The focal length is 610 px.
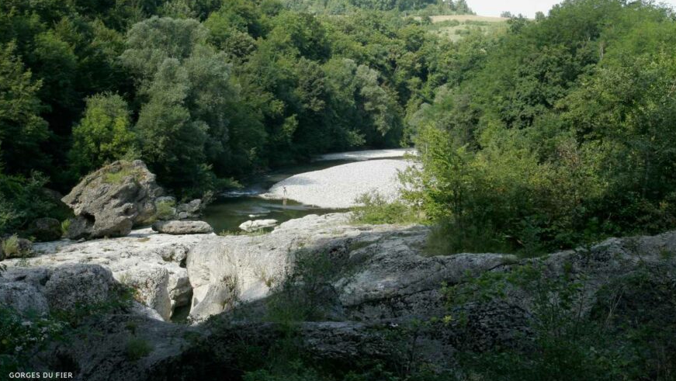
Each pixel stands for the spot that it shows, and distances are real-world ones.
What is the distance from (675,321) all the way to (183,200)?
30.2 m

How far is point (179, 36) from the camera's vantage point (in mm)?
39372

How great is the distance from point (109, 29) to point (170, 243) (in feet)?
83.6

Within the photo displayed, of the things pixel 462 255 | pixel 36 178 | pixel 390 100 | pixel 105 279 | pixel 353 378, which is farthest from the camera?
pixel 390 100

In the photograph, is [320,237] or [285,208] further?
[285,208]

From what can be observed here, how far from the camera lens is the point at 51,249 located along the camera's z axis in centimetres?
2285

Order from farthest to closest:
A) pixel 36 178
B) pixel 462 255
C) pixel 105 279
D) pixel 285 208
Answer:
pixel 285 208 > pixel 36 178 > pixel 105 279 > pixel 462 255

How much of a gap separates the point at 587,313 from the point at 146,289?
12.7m

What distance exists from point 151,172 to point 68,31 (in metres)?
9.85

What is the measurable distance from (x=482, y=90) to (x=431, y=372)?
3605 cm

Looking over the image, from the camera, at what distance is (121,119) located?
31.4 metres

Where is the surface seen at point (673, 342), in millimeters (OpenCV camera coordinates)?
(2728, 1237, 4889)

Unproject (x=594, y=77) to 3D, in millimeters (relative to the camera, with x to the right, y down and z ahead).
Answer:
(8810, -3857, 20846)

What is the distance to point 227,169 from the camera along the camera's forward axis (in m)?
42.0

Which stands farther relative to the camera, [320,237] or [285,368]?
[320,237]

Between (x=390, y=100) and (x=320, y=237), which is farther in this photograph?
(x=390, y=100)

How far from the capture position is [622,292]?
6.04 m

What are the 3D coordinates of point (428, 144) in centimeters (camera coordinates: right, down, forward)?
(213, -108, 1441)

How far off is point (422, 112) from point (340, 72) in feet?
34.9

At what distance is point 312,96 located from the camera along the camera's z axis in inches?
2341

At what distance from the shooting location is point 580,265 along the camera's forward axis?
7.64 m

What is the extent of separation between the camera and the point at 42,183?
1019 inches

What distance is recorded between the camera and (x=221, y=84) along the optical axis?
3857 cm
